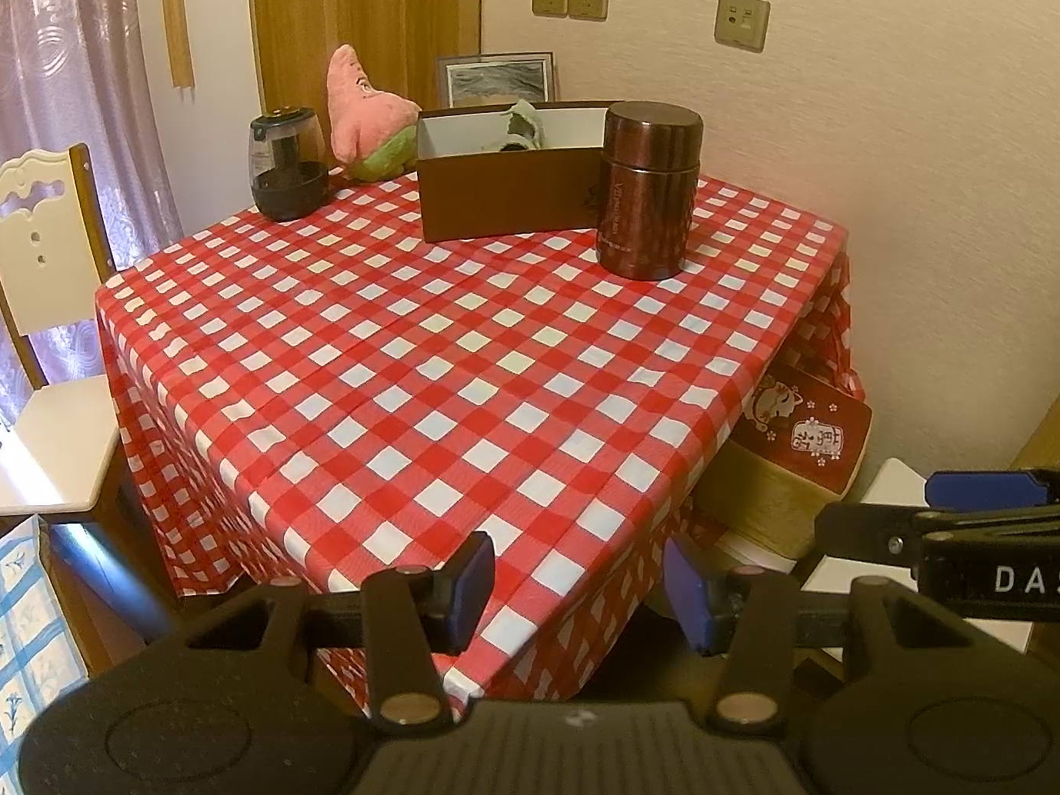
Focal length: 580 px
Relative to the camera, the brown box at [473, 193] sits at a depth of 67.6 centimeters.
For the brown canister, the width is 10.5 centimeters.
When the small soft toy and the glossy checked cloth at [336, 394] are compared by distance to the camera, the closer is the glossy checked cloth.
The photo places the brown canister at a depth of 54.8 centimeters.
